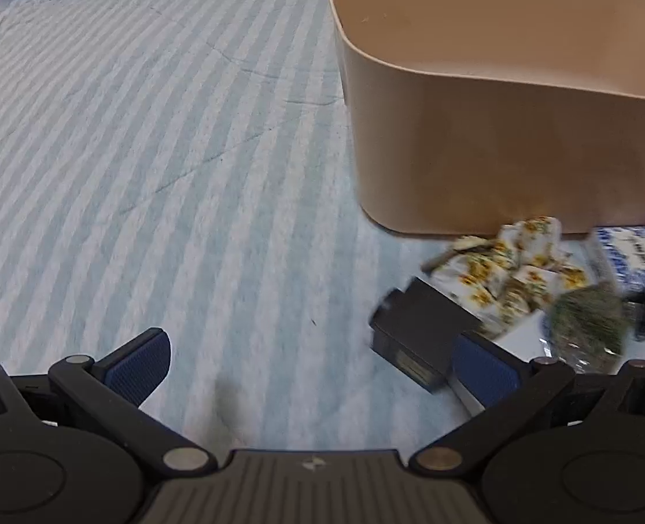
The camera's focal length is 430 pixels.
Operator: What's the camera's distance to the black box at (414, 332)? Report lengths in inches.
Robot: Approx. 7.3 inches
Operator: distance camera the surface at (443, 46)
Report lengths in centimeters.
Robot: Approx. 32.2 centimeters
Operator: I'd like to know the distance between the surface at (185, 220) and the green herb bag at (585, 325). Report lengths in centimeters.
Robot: Approx. 23.1 centimeters
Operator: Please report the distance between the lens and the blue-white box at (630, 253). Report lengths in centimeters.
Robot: Approx. 20.9 centimeters
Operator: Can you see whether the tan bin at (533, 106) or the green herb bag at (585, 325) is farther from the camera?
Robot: The green herb bag
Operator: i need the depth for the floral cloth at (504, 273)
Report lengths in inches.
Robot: Approx. 8.2 inches
